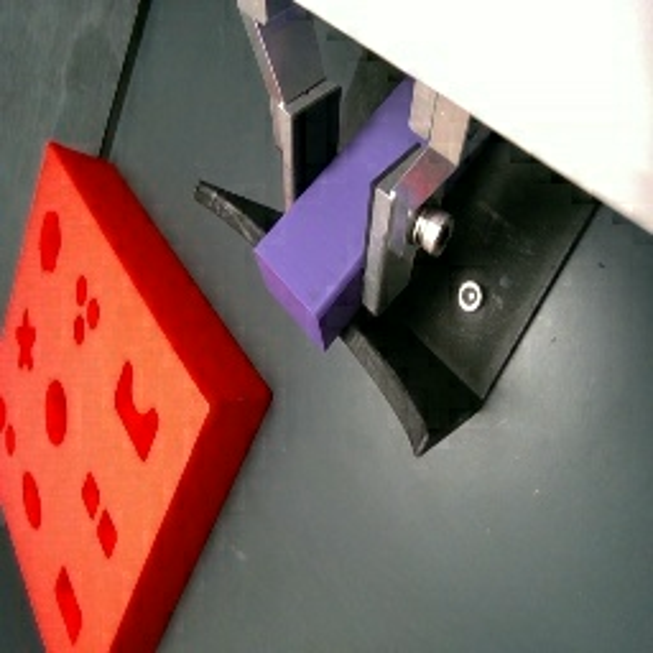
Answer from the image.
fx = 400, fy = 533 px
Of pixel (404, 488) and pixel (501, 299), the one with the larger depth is pixel (404, 488).
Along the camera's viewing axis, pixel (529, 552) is 16.4 centimetres out.
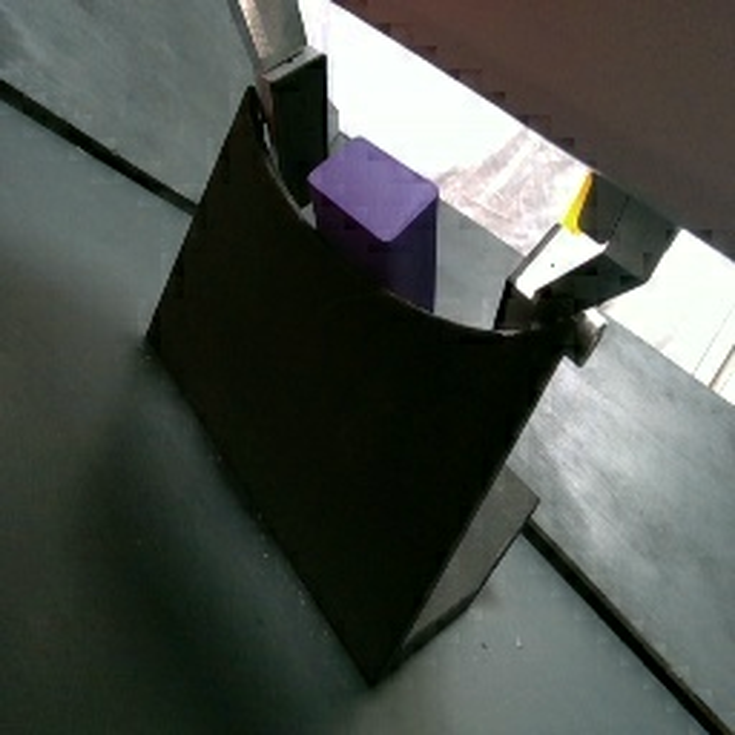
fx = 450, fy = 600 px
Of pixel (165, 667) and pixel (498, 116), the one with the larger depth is pixel (498, 116).
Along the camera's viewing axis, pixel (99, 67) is 31.8 centimetres out.
